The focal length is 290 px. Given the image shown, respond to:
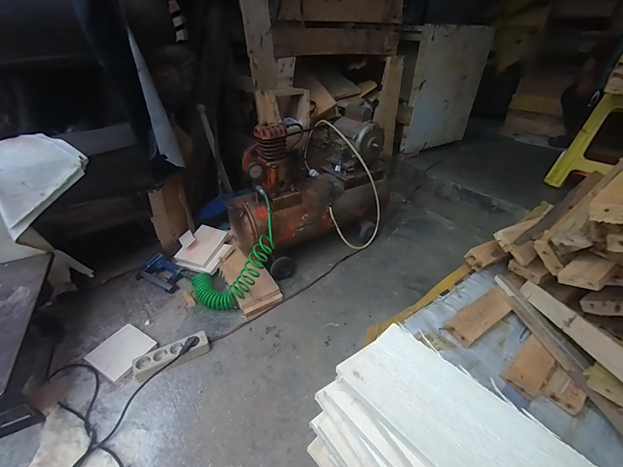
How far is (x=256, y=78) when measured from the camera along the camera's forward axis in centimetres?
115.4

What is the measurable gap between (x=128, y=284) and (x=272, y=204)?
0.62 meters

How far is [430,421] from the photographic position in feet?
1.36

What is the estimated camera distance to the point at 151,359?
2.615 ft

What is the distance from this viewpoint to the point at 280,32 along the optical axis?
110.2cm

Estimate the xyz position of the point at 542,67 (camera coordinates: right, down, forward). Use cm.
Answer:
(168.2, -121.3, 211.2)

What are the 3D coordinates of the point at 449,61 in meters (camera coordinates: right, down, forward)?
(0.737, -0.918, 1.550)

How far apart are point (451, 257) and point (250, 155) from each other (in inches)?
36.25

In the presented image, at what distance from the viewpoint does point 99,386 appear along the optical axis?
0.76m

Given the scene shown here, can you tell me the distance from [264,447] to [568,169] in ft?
5.80

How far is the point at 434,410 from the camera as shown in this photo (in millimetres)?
426

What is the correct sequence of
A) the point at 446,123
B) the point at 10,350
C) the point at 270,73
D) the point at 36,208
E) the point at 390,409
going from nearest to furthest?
the point at 390,409 → the point at 10,350 → the point at 36,208 → the point at 270,73 → the point at 446,123

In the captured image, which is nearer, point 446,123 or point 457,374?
point 457,374

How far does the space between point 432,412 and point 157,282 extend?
1.01m

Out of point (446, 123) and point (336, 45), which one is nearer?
point (336, 45)

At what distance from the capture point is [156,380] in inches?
30.56

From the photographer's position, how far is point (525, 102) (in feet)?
7.43

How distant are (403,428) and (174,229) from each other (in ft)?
3.55

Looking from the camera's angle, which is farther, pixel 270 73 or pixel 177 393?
pixel 270 73

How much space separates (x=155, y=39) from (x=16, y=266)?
2.588 ft

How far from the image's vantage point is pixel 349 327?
0.94 m

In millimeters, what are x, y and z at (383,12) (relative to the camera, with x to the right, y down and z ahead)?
(315, -969, 1272)

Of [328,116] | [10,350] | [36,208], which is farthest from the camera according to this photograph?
[328,116]
